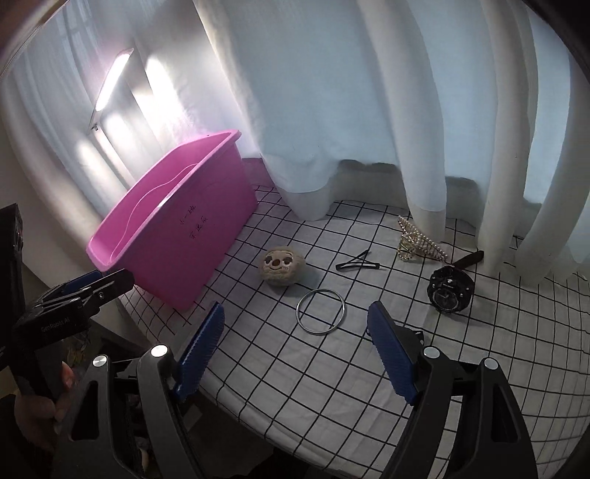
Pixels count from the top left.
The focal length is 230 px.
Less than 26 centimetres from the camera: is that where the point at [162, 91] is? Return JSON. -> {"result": false}
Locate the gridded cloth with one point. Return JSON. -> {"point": [295, 386]}
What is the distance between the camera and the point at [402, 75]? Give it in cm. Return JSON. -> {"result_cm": 16.8}
